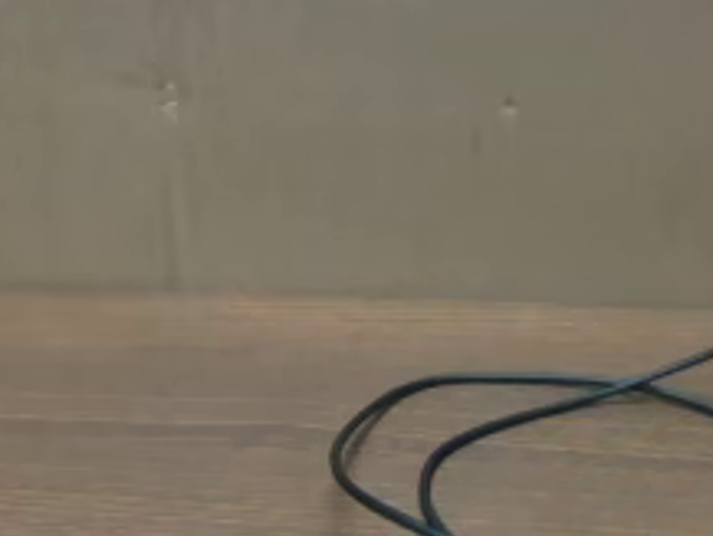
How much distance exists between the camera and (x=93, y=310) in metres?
0.626

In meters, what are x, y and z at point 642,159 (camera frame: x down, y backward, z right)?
(-0.059, -0.595, 0.156)

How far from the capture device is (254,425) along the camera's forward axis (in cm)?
50.2

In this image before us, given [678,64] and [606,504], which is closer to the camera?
[606,504]

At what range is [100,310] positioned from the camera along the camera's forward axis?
62.6 centimetres

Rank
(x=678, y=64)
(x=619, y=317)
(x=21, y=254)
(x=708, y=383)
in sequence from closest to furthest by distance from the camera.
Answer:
(x=708, y=383)
(x=678, y=64)
(x=619, y=317)
(x=21, y=254)

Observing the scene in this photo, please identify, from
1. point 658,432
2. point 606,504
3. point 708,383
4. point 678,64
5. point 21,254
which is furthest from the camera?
point 21,254

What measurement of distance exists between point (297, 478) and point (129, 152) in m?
0.252

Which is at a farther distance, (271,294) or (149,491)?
(271,294)

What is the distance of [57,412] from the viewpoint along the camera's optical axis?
0.513 m

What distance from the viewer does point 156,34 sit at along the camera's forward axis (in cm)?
59.7

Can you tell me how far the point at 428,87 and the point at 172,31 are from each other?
14.5 centimetres

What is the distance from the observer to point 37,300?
2.089 ft

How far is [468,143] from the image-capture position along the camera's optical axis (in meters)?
0.602

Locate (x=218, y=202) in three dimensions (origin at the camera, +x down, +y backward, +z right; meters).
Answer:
(-0.038, -0.629, -0.082)

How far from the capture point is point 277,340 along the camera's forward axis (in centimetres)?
58.6

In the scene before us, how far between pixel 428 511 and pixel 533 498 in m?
0.047

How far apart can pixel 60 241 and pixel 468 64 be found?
0.266 m

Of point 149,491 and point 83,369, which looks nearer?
point 149,491

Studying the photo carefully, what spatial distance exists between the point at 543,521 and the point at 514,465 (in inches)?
1.62

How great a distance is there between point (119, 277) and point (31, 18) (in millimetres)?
160

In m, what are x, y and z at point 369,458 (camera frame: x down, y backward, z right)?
(0.086, -0.474, 0.006)

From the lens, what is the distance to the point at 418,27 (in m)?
0.582
